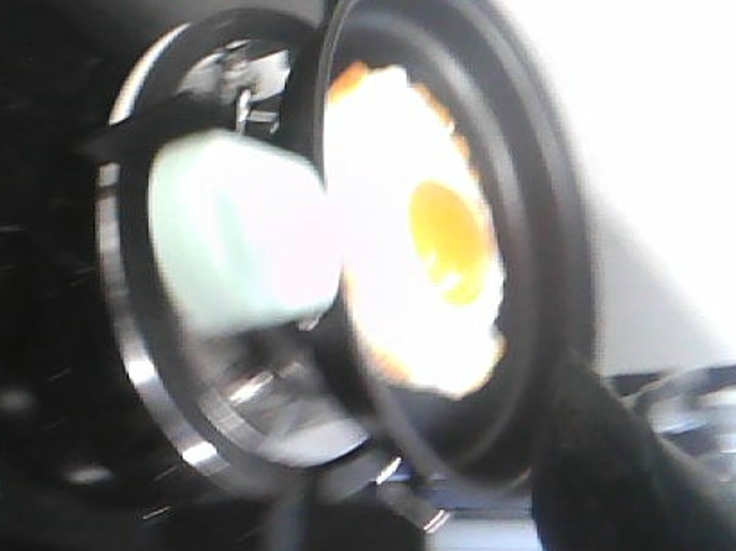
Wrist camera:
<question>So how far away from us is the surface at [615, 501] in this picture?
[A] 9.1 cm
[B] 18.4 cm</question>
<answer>A</answer>
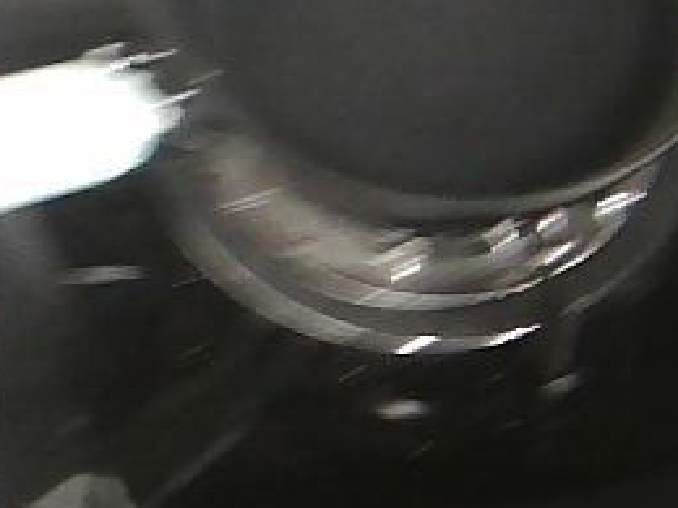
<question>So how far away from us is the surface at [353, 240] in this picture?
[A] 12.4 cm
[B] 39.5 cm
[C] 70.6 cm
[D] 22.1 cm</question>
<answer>B</answer>
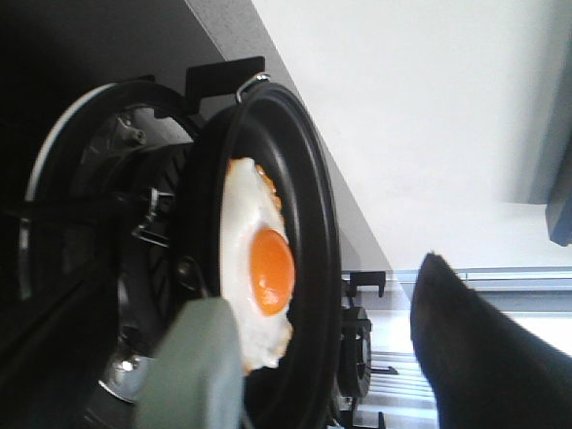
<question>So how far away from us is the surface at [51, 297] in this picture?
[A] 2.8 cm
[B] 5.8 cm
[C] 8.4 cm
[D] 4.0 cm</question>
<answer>C</answer>
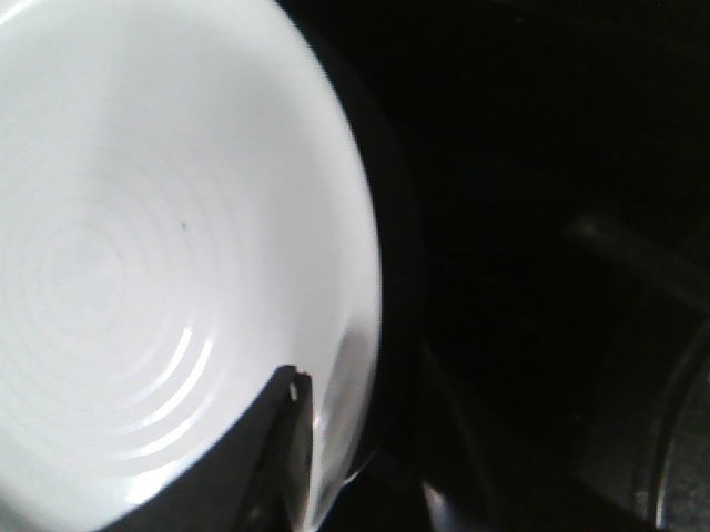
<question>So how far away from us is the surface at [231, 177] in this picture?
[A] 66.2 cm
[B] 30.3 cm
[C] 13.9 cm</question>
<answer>C</answer>
